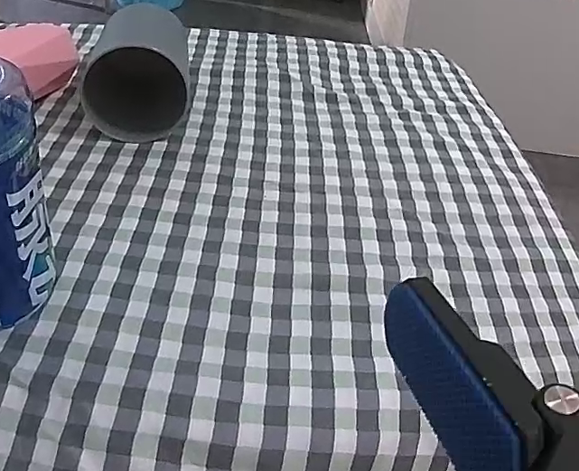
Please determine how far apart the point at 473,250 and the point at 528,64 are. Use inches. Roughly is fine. 46 inches
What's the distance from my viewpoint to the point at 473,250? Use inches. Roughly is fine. 12 inches
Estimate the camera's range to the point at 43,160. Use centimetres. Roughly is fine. 33 centimetres
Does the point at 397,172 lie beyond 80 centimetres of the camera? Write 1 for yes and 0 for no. 0
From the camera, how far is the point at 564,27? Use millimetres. 1215 millimetres
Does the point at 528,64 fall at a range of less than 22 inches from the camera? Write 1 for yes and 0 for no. 0
